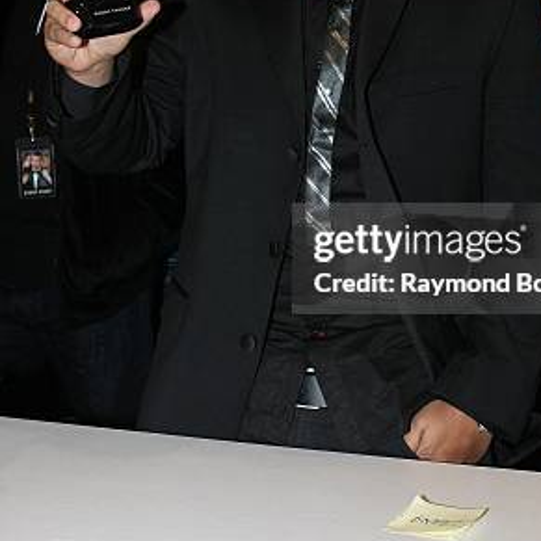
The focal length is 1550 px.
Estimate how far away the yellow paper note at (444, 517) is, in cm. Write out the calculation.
Edge pixels: (388, 529), (487, 510)
True size: about 9.6 cm
Size in pixels = sqrt((487 - 388)^2 + (529 - 510)^2) = 101 px
Distance from the camera = focal length * true size / size in pixels = 1550 * 9.6 / 101 = 147.3 cm
